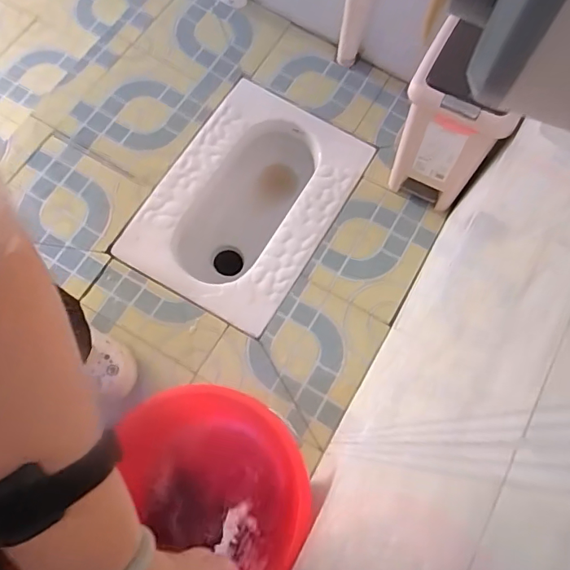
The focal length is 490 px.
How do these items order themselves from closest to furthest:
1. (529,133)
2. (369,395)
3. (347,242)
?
1. (529,133)
2. (369,395)
3. (347,242)

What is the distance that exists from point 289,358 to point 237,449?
256mm

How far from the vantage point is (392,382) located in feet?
3.441

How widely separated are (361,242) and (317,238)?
0.351ft

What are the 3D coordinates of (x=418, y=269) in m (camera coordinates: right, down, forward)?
(0.311, -0.035, 1.133)

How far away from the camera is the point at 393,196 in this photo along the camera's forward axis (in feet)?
3.961

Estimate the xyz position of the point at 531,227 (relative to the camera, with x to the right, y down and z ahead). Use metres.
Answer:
(0.533, -0.124, 1.058)

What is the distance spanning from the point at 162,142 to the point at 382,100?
0.597 metres

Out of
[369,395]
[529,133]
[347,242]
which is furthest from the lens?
[347,242]

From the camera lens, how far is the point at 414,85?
2.989ft

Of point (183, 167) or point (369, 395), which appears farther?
point (183, 167)

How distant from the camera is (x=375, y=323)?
3.569 feet

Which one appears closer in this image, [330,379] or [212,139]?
[330,379]

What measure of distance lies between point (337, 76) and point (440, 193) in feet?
1.490

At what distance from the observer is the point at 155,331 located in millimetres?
1108

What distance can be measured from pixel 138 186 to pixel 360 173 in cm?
54.5

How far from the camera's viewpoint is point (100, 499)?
0.271 metres

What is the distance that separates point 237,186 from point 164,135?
0.739 feet

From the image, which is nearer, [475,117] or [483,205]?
[475,117]

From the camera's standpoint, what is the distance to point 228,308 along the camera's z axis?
3.638ft

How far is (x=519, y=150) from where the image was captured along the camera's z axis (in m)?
0.890

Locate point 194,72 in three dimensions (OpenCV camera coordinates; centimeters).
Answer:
(-24.0, -56.2, 129.1)

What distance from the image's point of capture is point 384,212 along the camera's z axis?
3.928ft
